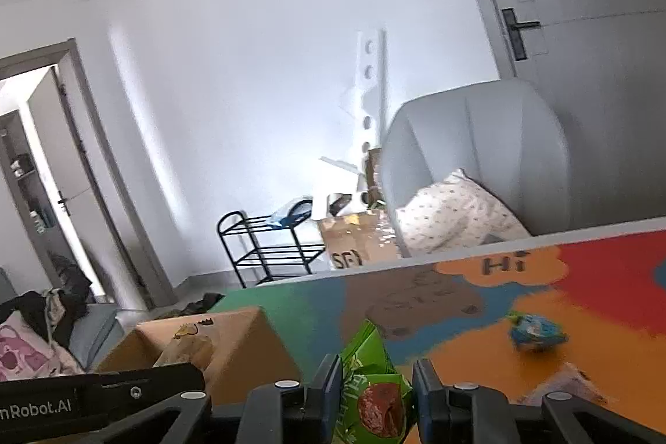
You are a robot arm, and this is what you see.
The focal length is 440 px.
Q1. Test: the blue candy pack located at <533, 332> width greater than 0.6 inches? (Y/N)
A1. Y.

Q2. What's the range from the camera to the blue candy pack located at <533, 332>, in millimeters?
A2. 320 millimeters.

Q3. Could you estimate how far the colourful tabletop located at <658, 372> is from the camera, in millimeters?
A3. 264 millimeters.

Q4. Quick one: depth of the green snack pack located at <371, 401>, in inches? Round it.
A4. 5 inches.

